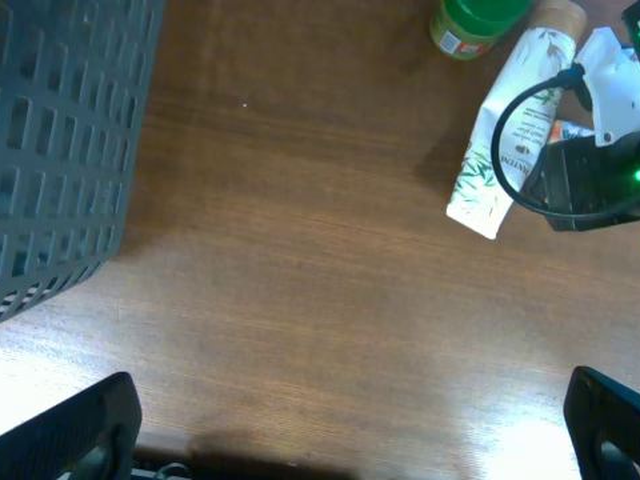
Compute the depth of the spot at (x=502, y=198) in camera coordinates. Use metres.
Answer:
0.373
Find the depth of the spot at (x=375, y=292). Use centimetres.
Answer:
42.0
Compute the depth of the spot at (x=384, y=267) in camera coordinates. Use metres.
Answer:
0.419
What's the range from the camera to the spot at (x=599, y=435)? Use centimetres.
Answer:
7.8
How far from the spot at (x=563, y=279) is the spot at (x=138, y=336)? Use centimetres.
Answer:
42.1
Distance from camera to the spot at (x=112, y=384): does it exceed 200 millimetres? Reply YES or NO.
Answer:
NO
